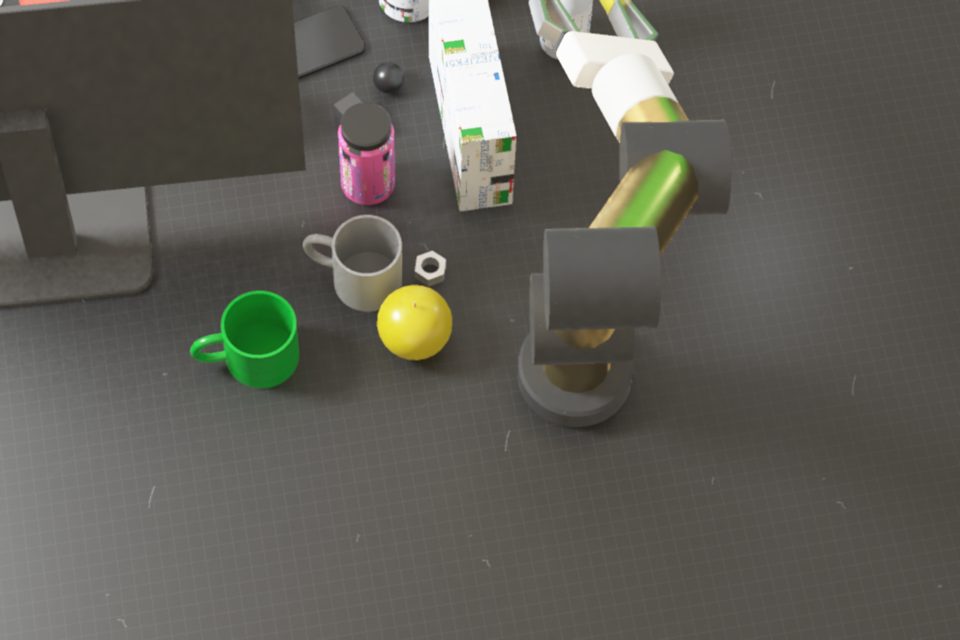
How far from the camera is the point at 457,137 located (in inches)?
113.66

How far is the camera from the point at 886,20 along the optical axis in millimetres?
3114

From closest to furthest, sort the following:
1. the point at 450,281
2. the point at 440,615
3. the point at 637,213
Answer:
the point at 637,213
the point at 440,615
the point at 450,281

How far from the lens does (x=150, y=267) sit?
9.625 feet

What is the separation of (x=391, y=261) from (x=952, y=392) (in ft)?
2.100

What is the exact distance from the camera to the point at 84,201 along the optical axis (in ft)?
9.746

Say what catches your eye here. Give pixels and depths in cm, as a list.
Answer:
- mug (255, 340): 290.1 cm
- jar (367, 153): 288.4 cm

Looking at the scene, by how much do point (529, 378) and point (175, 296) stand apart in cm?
41.1

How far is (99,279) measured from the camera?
9.599 feet

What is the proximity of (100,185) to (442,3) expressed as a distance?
1.415ft

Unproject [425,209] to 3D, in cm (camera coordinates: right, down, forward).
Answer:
(-6.2, -12.6, 298.6)

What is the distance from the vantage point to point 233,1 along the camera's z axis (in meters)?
2.587

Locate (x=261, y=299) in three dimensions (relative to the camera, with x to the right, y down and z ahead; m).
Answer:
(-0.238, -0.022, 2.860)

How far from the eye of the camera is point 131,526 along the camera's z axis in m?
2.802

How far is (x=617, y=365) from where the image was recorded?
286.1 centimetres

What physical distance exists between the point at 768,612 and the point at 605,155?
58.1 cm

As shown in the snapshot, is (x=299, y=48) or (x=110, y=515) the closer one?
(x=110, y=515)

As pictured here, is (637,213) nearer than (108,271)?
Yes
